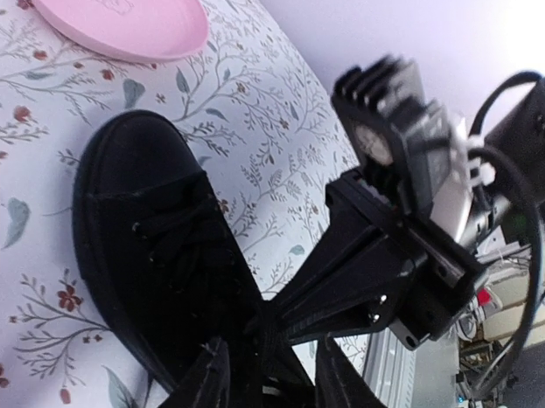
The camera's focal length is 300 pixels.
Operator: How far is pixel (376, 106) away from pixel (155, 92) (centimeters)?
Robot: 20.1 cm.
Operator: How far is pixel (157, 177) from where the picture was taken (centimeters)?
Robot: 14.4 cm.
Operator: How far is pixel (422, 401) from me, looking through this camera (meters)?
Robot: 0.395 m.
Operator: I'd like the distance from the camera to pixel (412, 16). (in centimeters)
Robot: 46.9 cm.
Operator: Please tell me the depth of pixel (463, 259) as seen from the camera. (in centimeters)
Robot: 11.5 cm.
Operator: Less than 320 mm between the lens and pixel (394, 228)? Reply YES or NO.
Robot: YES.
